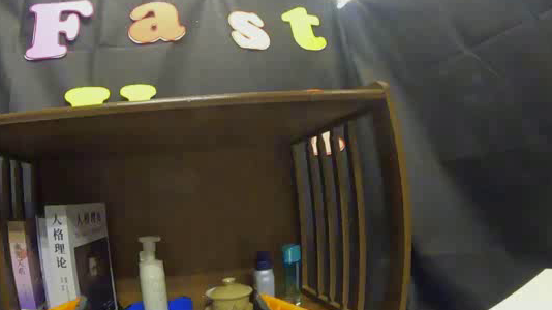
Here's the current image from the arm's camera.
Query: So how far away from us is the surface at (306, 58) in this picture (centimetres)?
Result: 128.6 centimetres.
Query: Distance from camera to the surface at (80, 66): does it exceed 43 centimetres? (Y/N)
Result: Y.
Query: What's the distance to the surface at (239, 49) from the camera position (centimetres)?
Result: It's about 119.8 centimetres away.
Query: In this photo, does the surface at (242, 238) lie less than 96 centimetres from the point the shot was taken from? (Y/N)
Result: Y.
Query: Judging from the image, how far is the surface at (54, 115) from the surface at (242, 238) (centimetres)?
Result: 48.5 centimetres or so.
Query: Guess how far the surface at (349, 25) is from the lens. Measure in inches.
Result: Somewhere near 55.0 inches.
